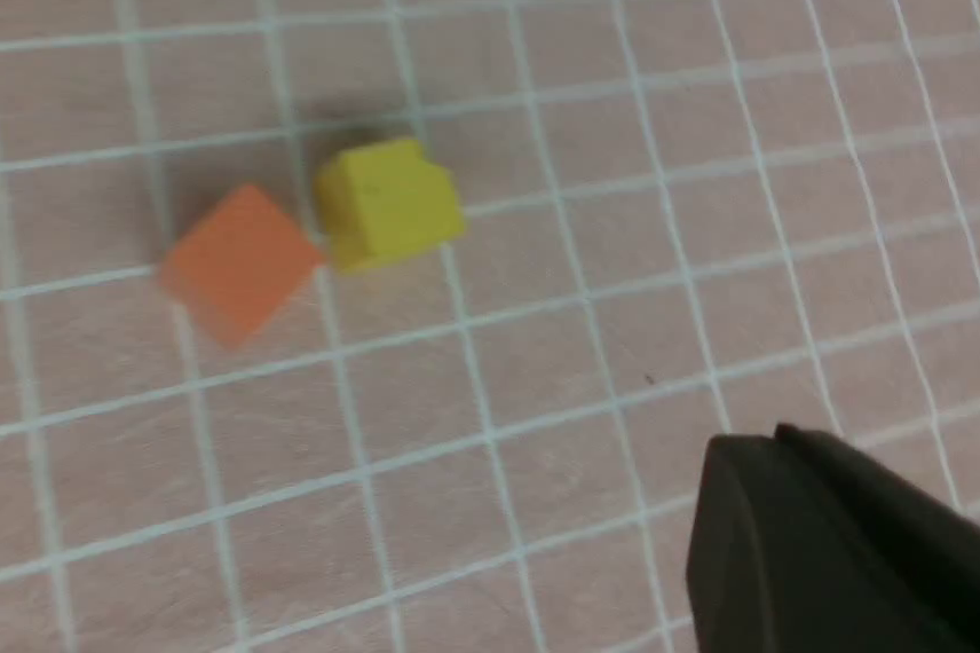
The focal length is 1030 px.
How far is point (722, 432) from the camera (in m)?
0.386
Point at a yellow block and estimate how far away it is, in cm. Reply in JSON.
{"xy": [386, 201], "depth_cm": 32.4}
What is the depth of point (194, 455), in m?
0.323
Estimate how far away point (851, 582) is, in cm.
8.9
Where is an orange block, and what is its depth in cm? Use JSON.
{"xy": [237, 257], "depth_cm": 30.5}
